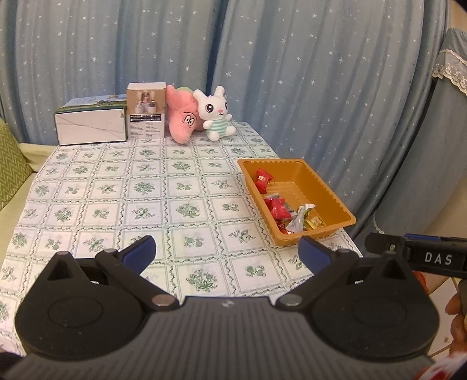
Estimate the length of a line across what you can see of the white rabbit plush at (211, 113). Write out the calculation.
Actual size: about 10.0 cm
Edge pixels: (200, 117), (227, 108)
Size in the image = sqrt((227 - 200)^2 + (117 - 108)^2) = 28 px
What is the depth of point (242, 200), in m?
0.54
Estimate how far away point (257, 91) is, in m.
0.95
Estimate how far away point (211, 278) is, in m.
0.36
